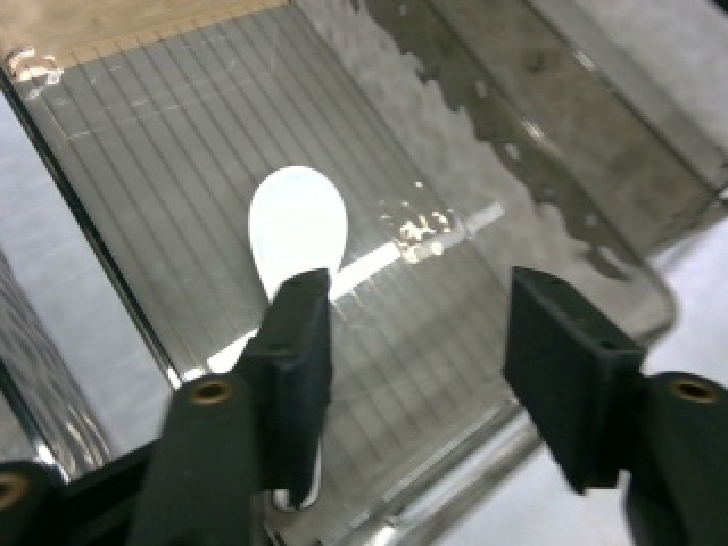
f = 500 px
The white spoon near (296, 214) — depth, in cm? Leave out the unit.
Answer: 21.1
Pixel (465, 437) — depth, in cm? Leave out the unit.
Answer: 21.2
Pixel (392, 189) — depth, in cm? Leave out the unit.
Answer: 25.1
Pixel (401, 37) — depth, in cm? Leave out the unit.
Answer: 25.6
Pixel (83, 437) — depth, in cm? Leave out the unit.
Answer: 15.4
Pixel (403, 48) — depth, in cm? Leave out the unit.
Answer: 25.6
